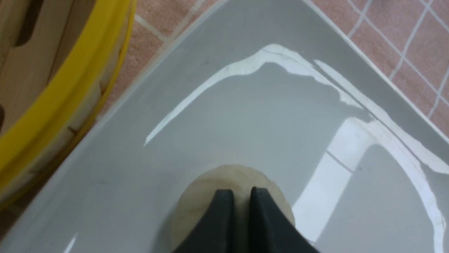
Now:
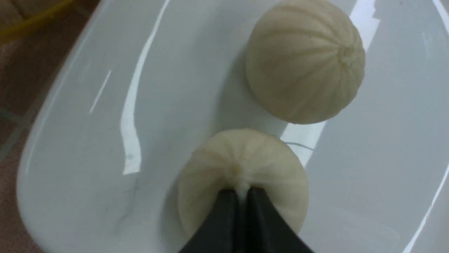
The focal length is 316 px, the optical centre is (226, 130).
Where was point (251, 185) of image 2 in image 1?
moved
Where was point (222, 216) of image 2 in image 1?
on the gripper
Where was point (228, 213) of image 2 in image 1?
on the gripper
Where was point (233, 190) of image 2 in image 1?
on the gripper
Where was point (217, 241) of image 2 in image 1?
on the gripper
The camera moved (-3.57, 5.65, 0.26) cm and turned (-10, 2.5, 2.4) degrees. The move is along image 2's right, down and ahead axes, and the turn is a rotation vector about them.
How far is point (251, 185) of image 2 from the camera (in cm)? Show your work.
In image 1: it moved, so can't triangulate
Estimated depth ≈ 11.4 cm
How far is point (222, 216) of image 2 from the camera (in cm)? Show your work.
In image 1: it moves with the camera, so can't triangulate
Estimated depth ≈ 9.2 cm
